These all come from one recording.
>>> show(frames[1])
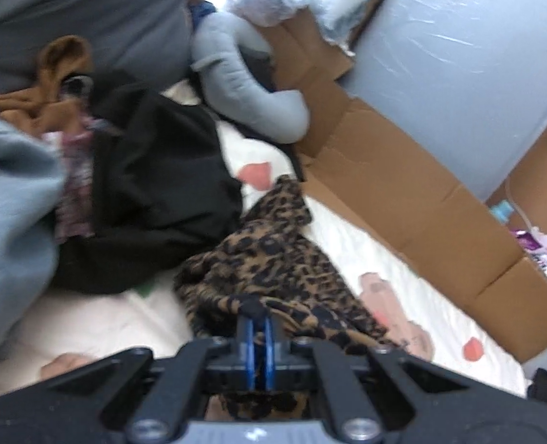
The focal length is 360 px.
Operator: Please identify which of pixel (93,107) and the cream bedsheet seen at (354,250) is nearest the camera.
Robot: pixel (93,107)
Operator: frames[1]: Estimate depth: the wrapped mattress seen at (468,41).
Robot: about 64.1 centimeters
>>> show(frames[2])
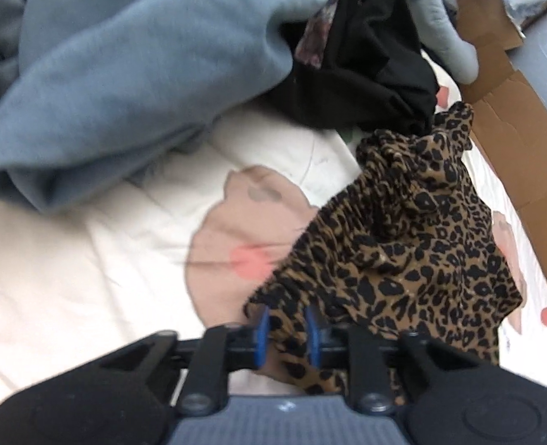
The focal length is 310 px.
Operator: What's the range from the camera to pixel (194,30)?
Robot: about 15.4 centimeters
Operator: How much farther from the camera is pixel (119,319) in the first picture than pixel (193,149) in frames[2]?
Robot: 9.9 centimeters
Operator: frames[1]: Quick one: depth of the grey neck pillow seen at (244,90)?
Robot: about 58.7 centimeters
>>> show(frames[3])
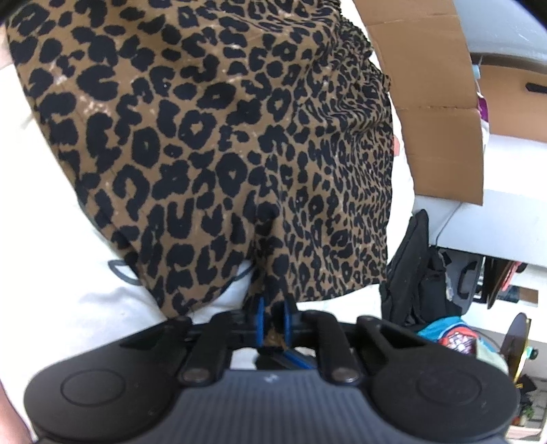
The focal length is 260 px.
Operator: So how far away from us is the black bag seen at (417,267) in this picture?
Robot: about 55.9 centimeters
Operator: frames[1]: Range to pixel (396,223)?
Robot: about 75.8 centimeters
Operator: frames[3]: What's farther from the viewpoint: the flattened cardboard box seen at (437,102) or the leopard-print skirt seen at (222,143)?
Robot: the flattened cardboard box
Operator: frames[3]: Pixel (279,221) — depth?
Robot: about 18.2 centimeters
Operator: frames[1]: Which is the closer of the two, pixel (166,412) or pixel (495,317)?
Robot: pixel (166,412)
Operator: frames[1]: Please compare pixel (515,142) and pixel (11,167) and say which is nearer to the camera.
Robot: pixel (11,167)
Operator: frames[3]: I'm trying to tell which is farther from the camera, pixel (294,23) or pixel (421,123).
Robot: pixel (421,123)
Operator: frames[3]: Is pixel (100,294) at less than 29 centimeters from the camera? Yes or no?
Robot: yes
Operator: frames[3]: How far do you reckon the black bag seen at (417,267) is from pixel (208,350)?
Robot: about 62.4 centimeters
